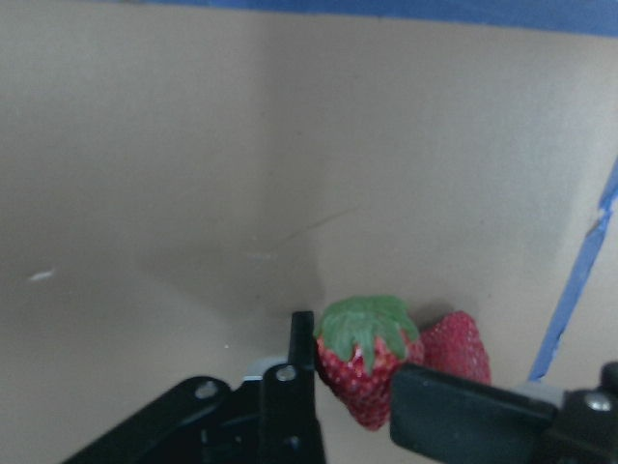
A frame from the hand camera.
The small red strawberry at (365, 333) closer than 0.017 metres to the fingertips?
nope
